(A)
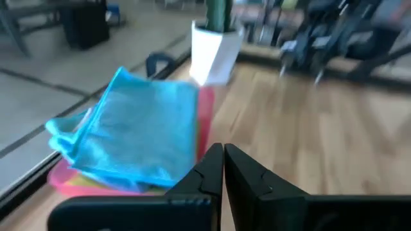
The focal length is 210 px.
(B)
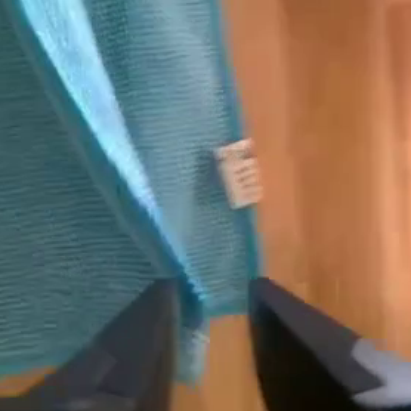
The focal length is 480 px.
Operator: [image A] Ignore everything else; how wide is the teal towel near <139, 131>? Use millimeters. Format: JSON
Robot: {"value_mm": 182}
